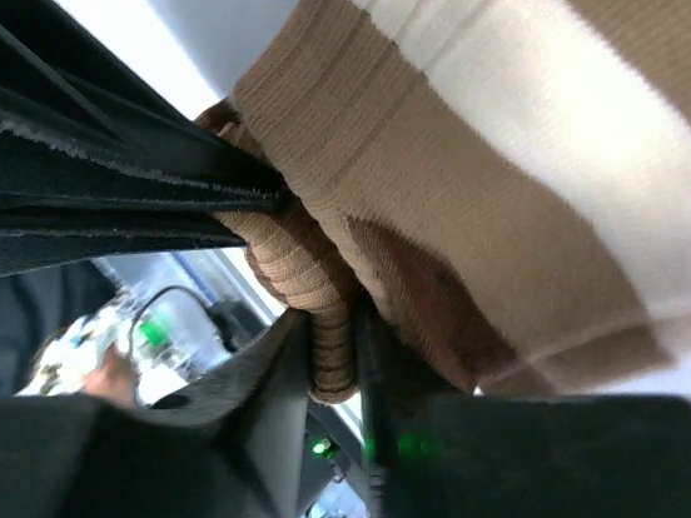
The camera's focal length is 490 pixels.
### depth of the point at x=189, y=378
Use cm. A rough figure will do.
About 77 centimeters.

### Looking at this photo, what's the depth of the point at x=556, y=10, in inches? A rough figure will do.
About 2 inches.

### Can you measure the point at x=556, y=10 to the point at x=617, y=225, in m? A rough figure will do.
About 0.03 meters.

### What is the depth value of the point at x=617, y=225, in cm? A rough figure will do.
About 7 centimeters.

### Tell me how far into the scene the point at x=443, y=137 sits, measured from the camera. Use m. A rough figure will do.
About 0.08 meters.

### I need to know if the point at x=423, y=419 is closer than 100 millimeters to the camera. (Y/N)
Y.

